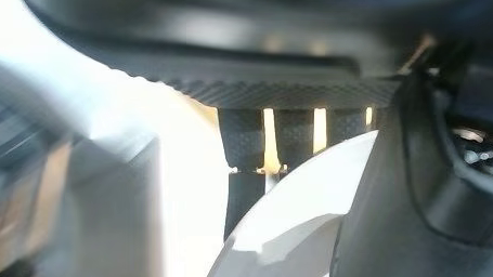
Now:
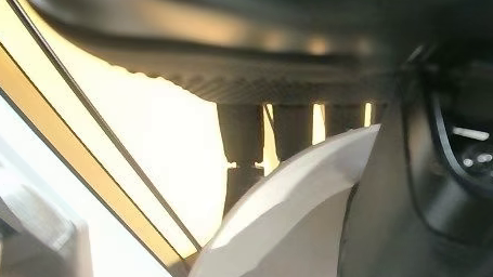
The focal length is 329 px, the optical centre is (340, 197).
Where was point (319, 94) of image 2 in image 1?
on the gripper
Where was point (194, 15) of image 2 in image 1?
on the gripper
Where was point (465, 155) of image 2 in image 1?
on the gripper
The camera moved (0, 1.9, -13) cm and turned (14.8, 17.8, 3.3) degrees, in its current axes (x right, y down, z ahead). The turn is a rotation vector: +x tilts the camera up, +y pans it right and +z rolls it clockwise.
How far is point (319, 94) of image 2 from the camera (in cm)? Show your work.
In image 1: it moves with the camera, so can't triangulate
Depth by eye ~ 7.4 cm
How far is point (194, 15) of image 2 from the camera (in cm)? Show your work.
In image 1: it moves with the camera, so can't triangulate
Depth by eye ~ 4.8 cm
